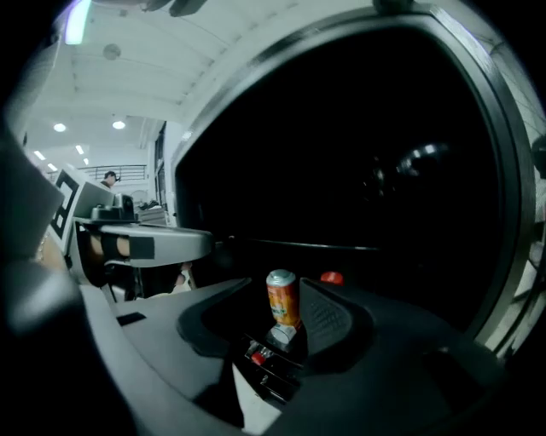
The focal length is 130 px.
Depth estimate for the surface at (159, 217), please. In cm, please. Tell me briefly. Looking through the camera, the surface at (159, 217) is about 176.8 centimetres away.
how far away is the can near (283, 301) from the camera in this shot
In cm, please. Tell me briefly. From the viewpoint of this photo, the can near (283, 301) is 23.1 centimetres away.
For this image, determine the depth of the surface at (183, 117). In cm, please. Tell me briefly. The surface at (183, 117) lies at roughly 167.5 centimetres from the camera.
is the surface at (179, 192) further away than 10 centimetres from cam Yes
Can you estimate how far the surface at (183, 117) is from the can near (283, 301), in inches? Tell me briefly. The real-world distance between the can near (283, 301) and the surface at (183, 117) is approximately 114.6 inches.
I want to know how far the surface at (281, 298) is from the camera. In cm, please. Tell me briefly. The surface at (281, 298) has a depth from the camera of 23.1 centimetres.
